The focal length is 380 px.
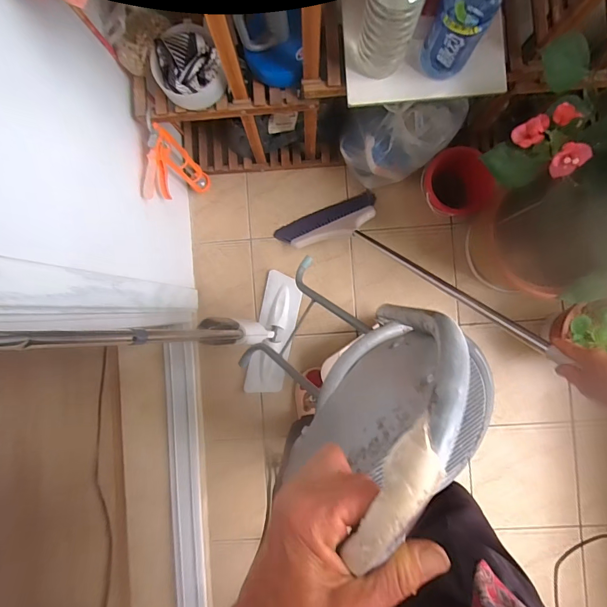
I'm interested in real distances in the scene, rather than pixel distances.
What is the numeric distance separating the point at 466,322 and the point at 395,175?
1.530ft

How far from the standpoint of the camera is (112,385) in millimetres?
1229

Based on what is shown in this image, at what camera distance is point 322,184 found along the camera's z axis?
1.153 metres

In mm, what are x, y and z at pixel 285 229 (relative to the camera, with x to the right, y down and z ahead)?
(-56, -229, 1169)

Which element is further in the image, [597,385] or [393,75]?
[393,75]

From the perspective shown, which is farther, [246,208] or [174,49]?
[246,208]

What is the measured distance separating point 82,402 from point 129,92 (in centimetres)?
96.7

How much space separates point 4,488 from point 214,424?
764 millimetres

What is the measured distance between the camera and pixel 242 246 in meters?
1.197

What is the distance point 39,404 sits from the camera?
1.267 m

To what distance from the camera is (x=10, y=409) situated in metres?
1.262

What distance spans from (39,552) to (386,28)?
1.798m

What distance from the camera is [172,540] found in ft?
3.837

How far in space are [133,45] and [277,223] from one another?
21.92 inches

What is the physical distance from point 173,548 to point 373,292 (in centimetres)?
99.8

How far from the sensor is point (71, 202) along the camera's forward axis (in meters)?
0.710

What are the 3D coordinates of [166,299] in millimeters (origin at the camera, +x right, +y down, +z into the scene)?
(-343, -10, 943)

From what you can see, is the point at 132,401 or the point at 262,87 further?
the point at 132,401

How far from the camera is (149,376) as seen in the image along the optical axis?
1.170 m

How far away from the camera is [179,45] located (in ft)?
2.486

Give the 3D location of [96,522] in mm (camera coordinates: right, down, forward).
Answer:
(-692, 730, 1257)

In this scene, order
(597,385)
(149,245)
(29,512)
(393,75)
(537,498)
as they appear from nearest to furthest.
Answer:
(597,385) < (393,75) < (149,245) < (537,498) < (29,512)

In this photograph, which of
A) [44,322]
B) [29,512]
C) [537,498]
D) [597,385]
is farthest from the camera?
[29,512]
